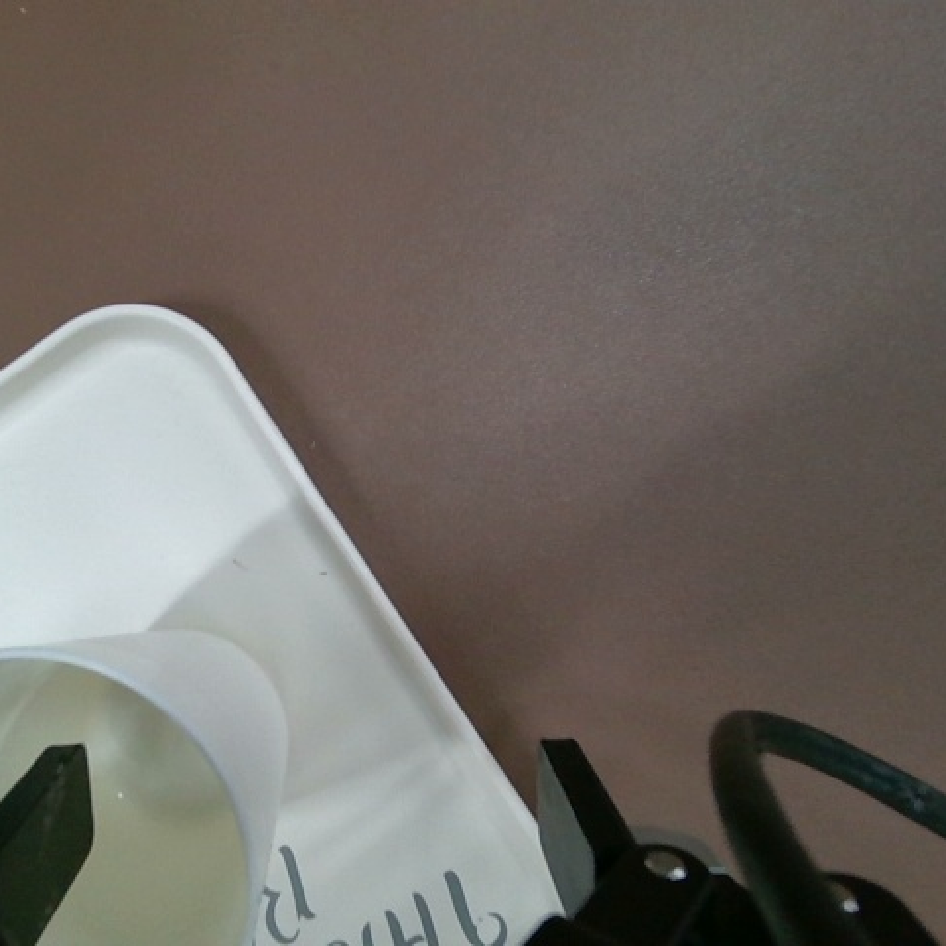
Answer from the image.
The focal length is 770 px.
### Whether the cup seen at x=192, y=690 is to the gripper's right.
no

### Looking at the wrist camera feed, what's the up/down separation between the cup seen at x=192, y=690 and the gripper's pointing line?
1.5 centimetres up

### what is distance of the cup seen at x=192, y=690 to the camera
approx. 16.0 centimetres

